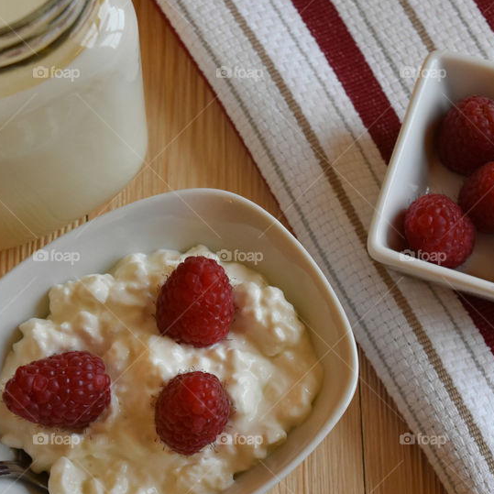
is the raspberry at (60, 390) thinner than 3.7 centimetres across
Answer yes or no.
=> yes
